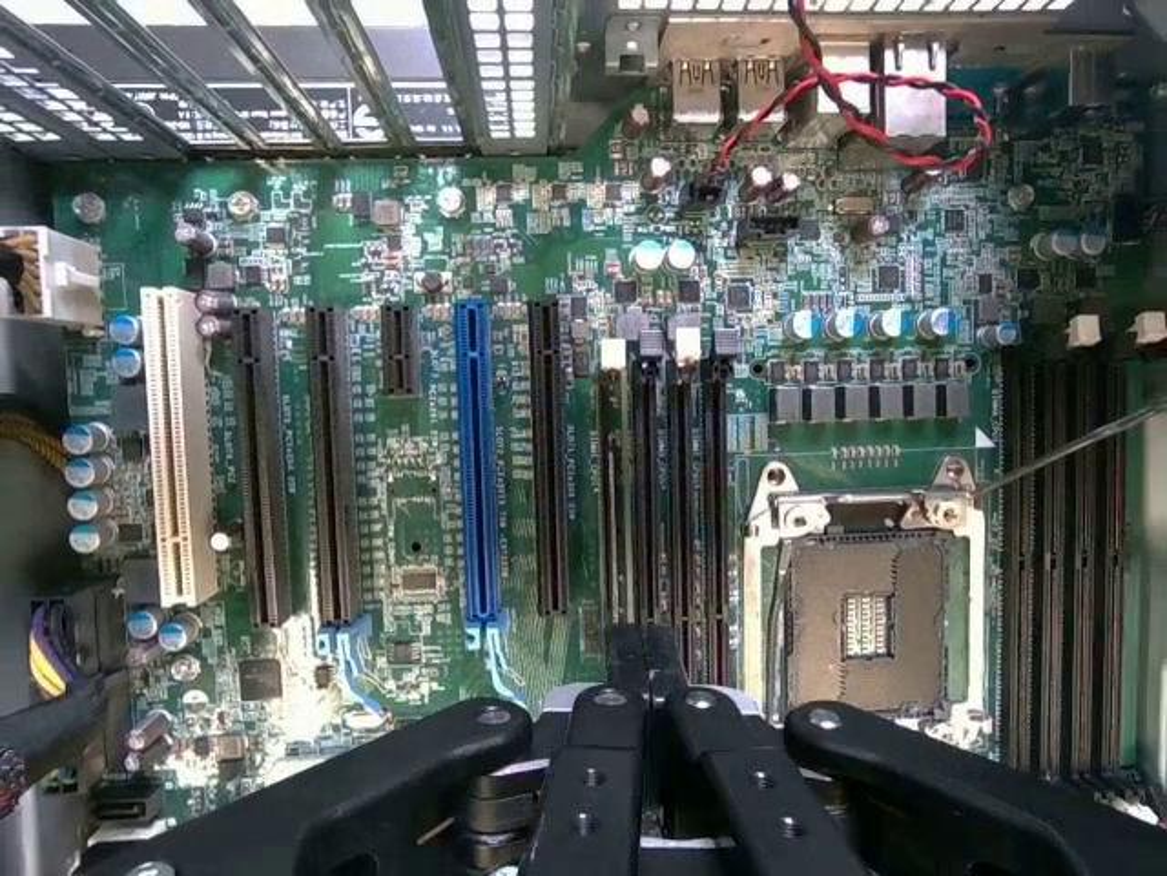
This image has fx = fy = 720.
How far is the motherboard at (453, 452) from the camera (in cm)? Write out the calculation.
Physical size ≈ 27.1 cm
Endpoints: (74, 483), (1001, 409)
Size in pixels = √((1001 - 74)² + (483 - 409)²) = 930 px
Distance = focal length × physical size / size in pixels = 720 × 27.1 / 930 = 21.0 cm
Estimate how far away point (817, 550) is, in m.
0.22
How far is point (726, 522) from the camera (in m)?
0.21
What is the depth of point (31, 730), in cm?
14.4
